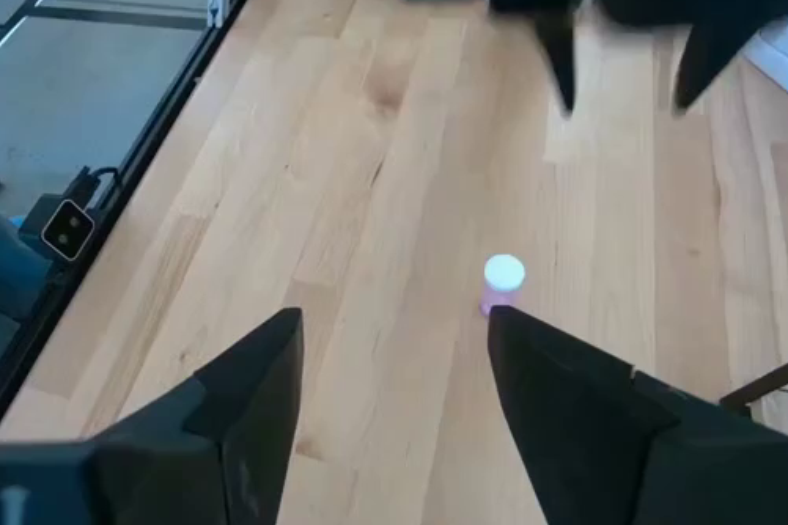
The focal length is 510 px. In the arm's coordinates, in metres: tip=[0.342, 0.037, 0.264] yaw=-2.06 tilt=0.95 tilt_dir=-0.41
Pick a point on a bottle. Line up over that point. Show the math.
Bottle: at (500, 283)
Where the gripper would land: (421, 501)
Error right in the image ≈ 0.062 m
Error up in the image ≈ 0.122 m
Image right, in the arm's axes = (cos(yaw), sin(yaw)) = (cos(-2.06), sin(-2.06)) = (-0.470, -0.883)
Image up, in the arm's axes = (-sin(yaw), cos(yaw)) = (0.883, -0.470)
Move = error right × image right + error up × image up = 0.062 × (-0.470, -0.883) + 0.122 × (0.883, -0.470) = (0.079, -0.112) m
New position = tip + move = (0.342, 0.037) + (0.079, -0.112) = (0.421, -0.075) m
Distance to move = √(0.079² + (-0.112)²) = 0.137 m
Lined up before moving (within 0.02 m)? 0.137 ≥ 0.02, so no
